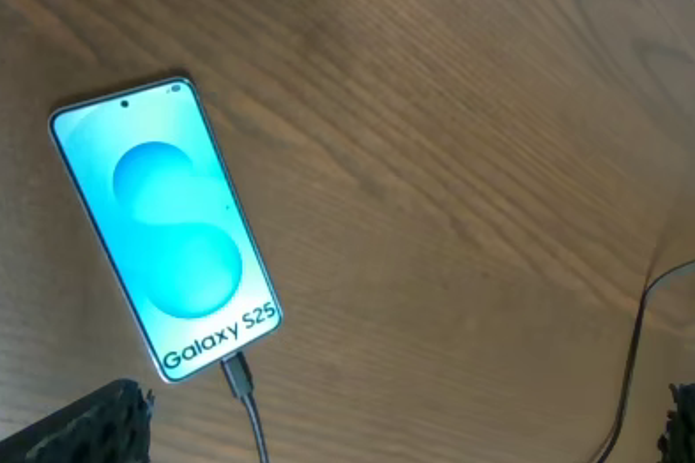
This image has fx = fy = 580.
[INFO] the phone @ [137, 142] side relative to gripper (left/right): Left
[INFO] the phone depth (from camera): 28.0 cm
